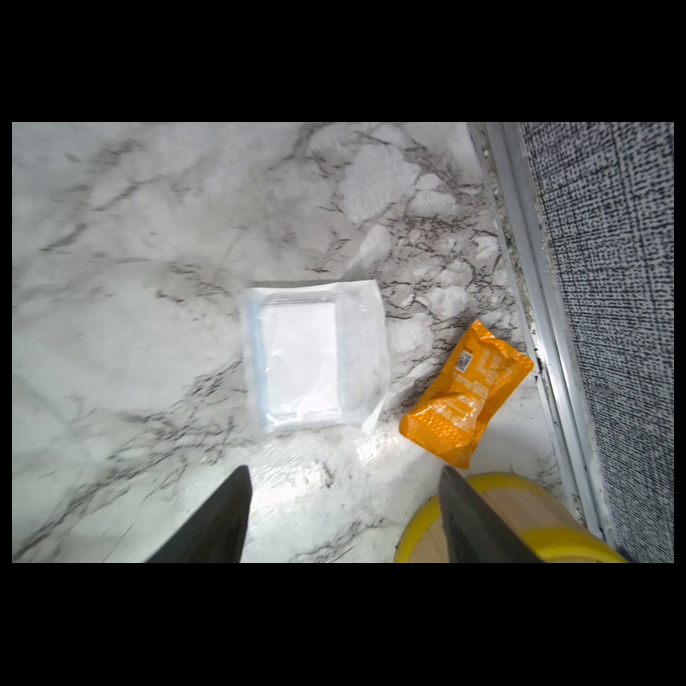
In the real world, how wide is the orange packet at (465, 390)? Around 2.0 inches.
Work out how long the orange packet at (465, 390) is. Around 3.8 inches.
